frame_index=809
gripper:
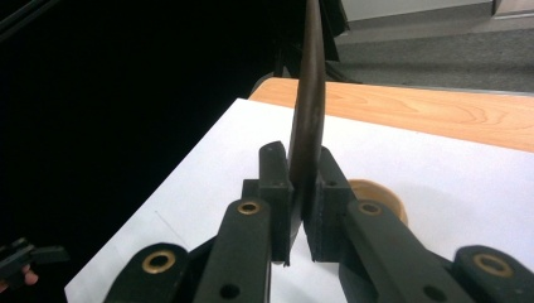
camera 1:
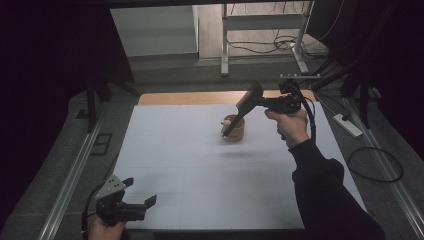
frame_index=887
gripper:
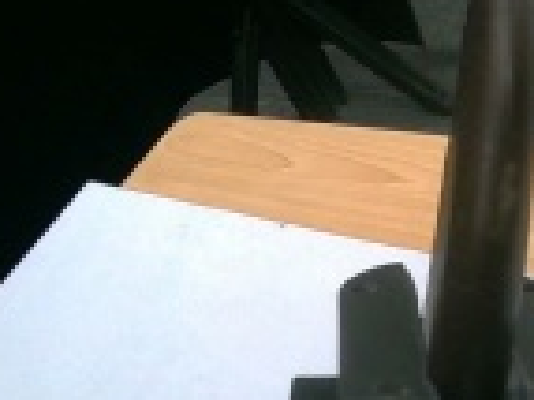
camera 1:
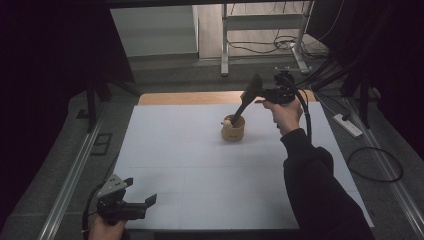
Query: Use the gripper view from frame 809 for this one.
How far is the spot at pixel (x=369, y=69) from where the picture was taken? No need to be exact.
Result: 1.49 m
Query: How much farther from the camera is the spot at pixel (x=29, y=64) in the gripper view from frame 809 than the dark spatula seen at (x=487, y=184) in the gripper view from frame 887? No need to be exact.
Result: 0.73 m
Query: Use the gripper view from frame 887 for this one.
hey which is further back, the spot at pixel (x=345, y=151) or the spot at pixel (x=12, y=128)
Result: the spot at pixel (x=12, y=128)
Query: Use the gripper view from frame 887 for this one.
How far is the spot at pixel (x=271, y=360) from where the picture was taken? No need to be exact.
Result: 0.40 m
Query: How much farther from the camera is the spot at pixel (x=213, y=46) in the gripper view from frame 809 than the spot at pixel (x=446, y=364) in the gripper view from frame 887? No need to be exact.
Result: 1.15 m
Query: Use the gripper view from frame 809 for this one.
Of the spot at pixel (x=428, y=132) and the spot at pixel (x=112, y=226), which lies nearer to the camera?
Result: the spot at pixel (x=428, y=132)
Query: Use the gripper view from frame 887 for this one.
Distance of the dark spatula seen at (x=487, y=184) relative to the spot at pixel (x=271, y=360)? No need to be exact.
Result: 0.34 m
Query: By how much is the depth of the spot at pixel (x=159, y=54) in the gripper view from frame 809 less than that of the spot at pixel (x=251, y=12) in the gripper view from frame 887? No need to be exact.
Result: 0.49 m
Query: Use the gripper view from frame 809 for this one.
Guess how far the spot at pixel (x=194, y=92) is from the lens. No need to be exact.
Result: 1.21 m
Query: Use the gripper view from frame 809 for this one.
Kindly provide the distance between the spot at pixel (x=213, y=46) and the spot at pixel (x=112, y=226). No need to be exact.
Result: 0.87 m
